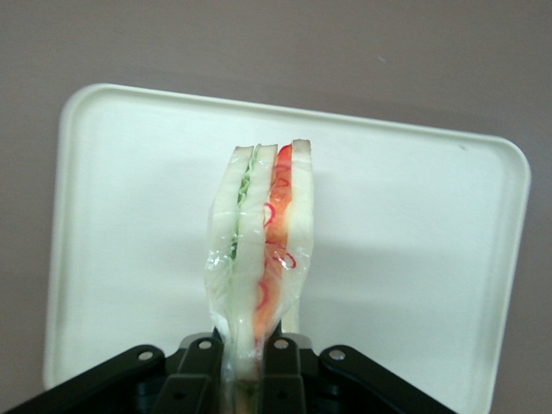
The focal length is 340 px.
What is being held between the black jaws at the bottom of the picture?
A wrapped sandwich

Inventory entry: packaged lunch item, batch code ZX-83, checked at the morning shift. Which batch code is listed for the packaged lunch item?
ZX-83

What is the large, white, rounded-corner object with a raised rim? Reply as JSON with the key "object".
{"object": "tray"}

Which of the sandwich at (x=261, y=241) or the tray at (x=414, y=216) is the shorter distance from the camera? Answer in a sentence.
Between the tray at (x=414, y=216) and the sandwich at (x=261, y=241), the nearer to the camera turns out to be the sandwich.

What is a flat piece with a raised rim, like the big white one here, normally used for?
Carrying or serving items

